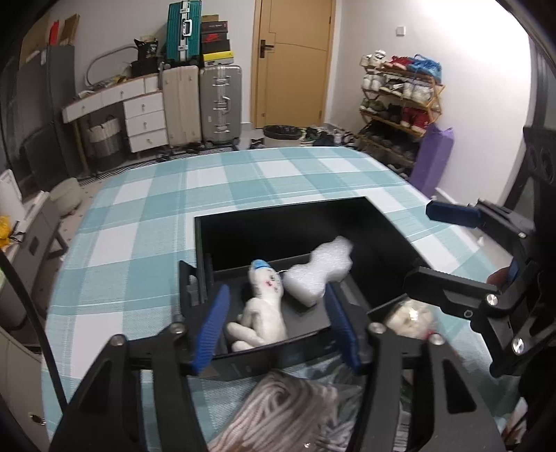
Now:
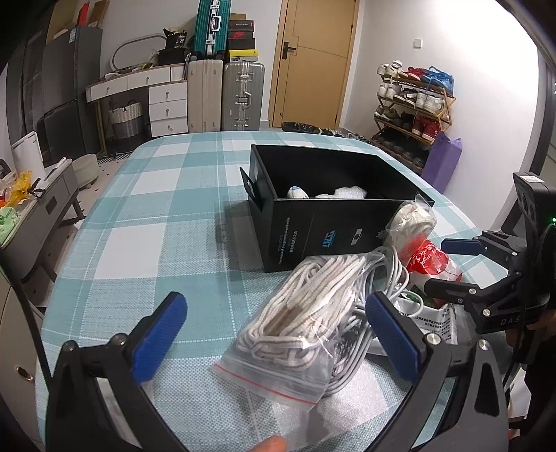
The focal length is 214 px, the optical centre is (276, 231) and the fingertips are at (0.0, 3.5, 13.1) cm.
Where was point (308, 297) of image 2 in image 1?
[263, 440]
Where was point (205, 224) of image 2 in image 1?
[161, 315]
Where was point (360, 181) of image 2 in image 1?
[344, 223]
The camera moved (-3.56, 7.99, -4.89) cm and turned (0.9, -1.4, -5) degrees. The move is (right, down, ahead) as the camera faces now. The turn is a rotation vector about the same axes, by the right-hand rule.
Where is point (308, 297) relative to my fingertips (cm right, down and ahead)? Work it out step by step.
Match in image 1: (263, 440)
Lens distortion: too large to triangulate
Depth ≈ 12.4 cm
Right of the camera ≈ 1.9 cm
Down from the camera ≈ 4.0 cm
From the fingertips = (right, down, depth) − fingertips = (1.9, 4.0, 12.4) − (0.0, 3.5, 13.1) = (1.9, 0.5, -0.7) cm
Would closing now pinch that exact spot? yes
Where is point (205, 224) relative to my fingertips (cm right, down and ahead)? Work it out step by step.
Match in image 1: (161, 315)
Lens distortion: too large to triangulate
Depth ≈ 22.2 cm
Right of the camera ≈ -7.7 cm
Down from the camera ≈ -0.7 cm
From the fingertips = (right, down, depth) − fingertips = (-7.7, -0.7, 22.2) − (0.0, 3.5, 13.1) = (-7.7, -4.2, 9.1) cm
Would closing now pinch that exact spot? no
